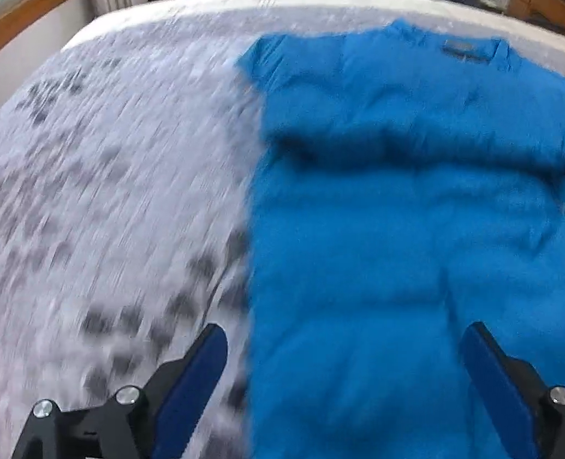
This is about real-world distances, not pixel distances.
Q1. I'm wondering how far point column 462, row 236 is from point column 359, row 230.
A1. 5.8 centimeters.

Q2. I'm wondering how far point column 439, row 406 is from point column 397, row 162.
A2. 14.3 centimeters.

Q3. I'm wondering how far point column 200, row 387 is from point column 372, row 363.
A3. 7.6 centimeters.

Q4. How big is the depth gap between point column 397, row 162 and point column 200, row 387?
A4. 10.5 centimeters.

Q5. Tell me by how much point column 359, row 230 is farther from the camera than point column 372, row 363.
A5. 4.1 centimeters.

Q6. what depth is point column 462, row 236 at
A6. 16.5 centimeters.

